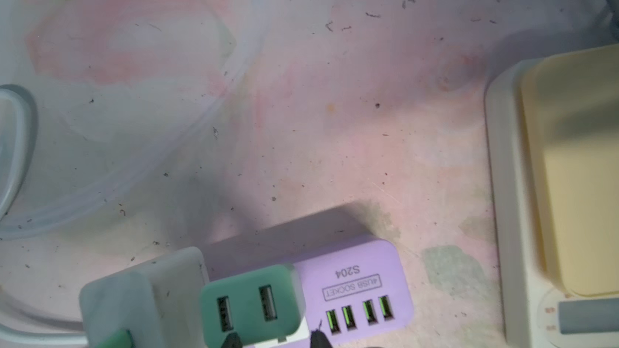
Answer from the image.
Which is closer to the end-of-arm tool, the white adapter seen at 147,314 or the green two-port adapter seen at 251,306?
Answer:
the green two-port adapter
